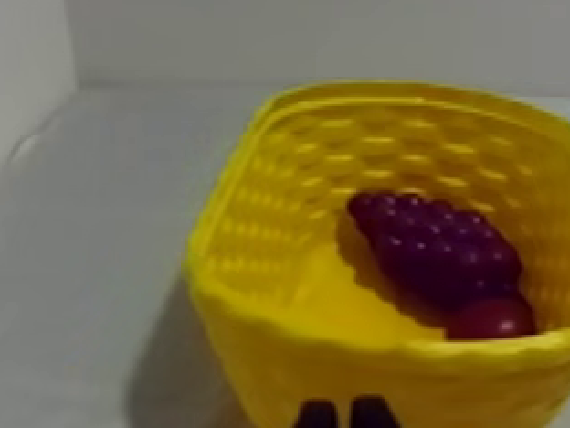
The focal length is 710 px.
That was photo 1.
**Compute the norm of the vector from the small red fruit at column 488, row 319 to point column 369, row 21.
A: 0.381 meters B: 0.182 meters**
A

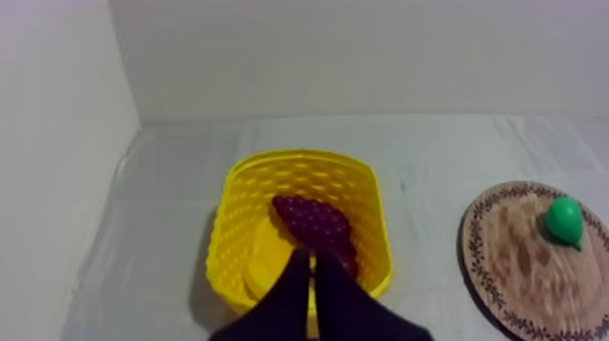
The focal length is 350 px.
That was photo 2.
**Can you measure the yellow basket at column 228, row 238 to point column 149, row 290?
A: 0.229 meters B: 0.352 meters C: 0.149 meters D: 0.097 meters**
C

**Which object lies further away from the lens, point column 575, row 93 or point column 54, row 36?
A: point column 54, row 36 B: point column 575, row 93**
B

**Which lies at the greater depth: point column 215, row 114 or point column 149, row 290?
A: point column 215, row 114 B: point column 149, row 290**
A

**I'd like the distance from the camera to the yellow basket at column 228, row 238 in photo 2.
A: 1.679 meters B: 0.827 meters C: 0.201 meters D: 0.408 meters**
D

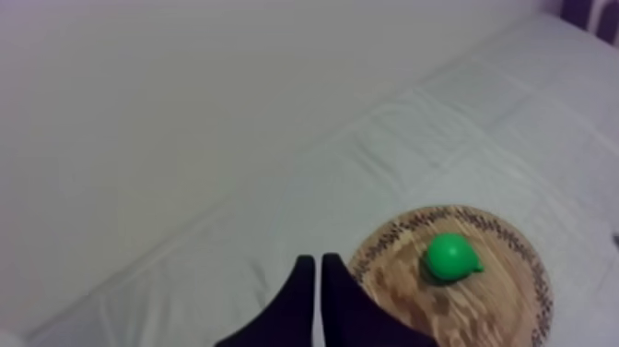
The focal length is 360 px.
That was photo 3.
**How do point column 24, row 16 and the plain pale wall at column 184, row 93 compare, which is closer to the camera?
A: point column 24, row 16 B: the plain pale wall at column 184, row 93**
A

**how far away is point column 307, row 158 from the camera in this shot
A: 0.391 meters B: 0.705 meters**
B

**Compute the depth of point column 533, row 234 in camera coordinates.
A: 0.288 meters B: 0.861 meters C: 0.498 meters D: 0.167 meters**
C

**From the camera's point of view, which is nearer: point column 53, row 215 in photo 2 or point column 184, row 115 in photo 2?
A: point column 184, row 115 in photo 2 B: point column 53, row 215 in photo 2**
B

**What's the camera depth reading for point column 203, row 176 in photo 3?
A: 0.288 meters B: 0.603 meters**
B

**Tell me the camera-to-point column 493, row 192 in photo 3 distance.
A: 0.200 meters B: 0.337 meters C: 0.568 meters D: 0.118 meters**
C

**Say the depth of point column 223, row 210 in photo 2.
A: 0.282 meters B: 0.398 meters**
B

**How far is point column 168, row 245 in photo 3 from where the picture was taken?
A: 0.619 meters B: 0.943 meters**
A

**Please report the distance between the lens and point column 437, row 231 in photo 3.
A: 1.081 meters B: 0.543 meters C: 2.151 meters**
B

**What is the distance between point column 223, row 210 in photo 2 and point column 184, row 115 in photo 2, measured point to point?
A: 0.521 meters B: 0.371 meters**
B

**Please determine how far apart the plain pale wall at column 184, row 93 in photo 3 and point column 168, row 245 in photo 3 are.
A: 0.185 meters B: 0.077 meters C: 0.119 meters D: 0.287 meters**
D

